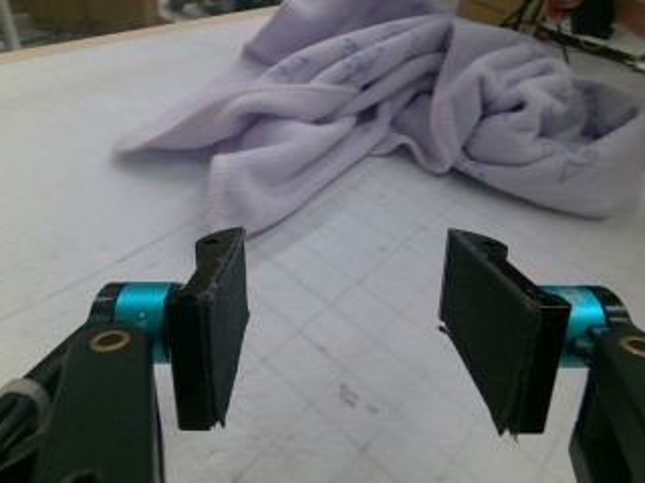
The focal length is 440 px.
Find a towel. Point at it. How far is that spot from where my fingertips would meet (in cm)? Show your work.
Where the fingertips would meet: at (342, 265), depth ~ 11.2 cm
Towel: at (400, 111), depth ~ 29.4 cm
Forward = object depth - fingertip depth = 29.4 - 11.2 = 18.2 cm
Right of the fingertips ~ 5.6 cm
Down from the fingertips ~ -9.3 cm
Total distance = sqrt(forward**2 + right**2 + down**2) = sqrt(18.2**2 + 5.6**2 + (-9.3)**2) = 21.2 cm
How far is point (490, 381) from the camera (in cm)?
8.1
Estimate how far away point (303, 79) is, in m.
0.27
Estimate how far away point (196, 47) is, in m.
0.39
